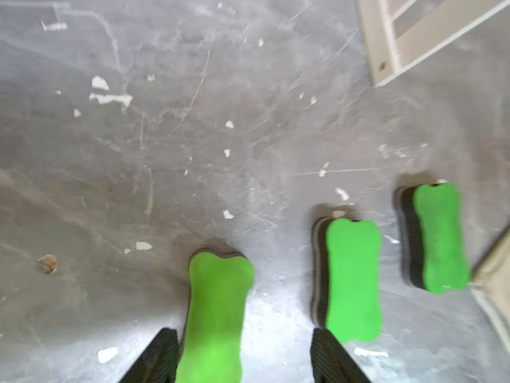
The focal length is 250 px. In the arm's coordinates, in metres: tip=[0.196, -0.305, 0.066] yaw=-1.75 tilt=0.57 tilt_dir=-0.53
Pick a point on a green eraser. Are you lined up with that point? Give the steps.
Green eraser: pixel (222, 275)
Spot straight below the gripper: (222, 302)
Error right in the image ≈ 0.000 m
Error up in the image ≈ 0.014 m
Image right, in the arm's axes = (cos(yaw), sin(yaw)) = (cos(-1.75), sin(-1.75)) = (-0.178, -0.984)
Image up, in the arm's axes = (-sin(yaw), cos(yaw)) = (0.984, -0.178)
Move = error right × image right + error up × image up = 0.000 × (-0.178, -0.984) + 0.014 × (0.984, -0.178) = (0.014, -0.002) m
Target = tip + move = (0.196, -0.305) + (0.014, -0.002) = (0.210, -0.307) m
Distance to move = √(0.014² + (-0.002)²) = 0.014 m
Lined up (within 0.02 m)? 0.014 < 0.02, so yes
